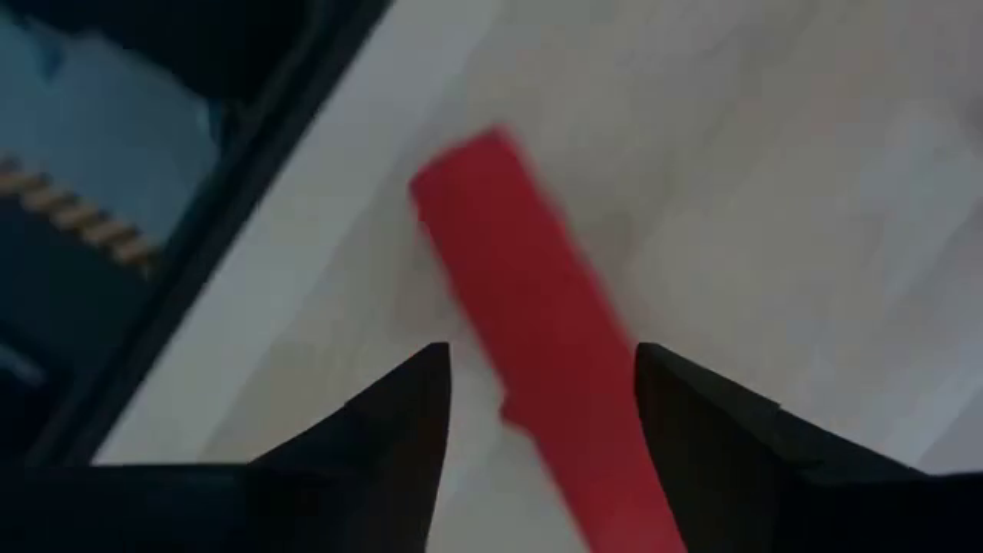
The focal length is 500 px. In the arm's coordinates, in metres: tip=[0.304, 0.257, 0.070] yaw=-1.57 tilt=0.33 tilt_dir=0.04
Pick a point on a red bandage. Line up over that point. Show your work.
Red bandage: at (538, 386)
Where the gripper would land: (533, 338)
Offset right in the image ≈ 0.002 m
Offset up in the image ≈ -0.014 m
Image right, in the arm's axes = (cos(yaw), sin(yaw)) = (cos(-1.57), sin(-1.57)) = (0.001, -1.000)
Image up, in the arm's axes = (-sin(yaw), cos(yaw)) = (1.000, 0.001)
Move = offset right × image right + offset up × image up = 0.002 × (0.001, -1.000) + (-0.014) × (1.000, 0.001) = (-0.014, -0.002) m
Goal = tip + move = (0.304, 0.257) + (-0.014, -0.002) = (0.290, 0.255) m
Length of the move = √((-0.014)² + (-0.002)²) = 0.014 m
Lined up to begin with (within 0.02 m)? 0.014 < 0.02, so yes
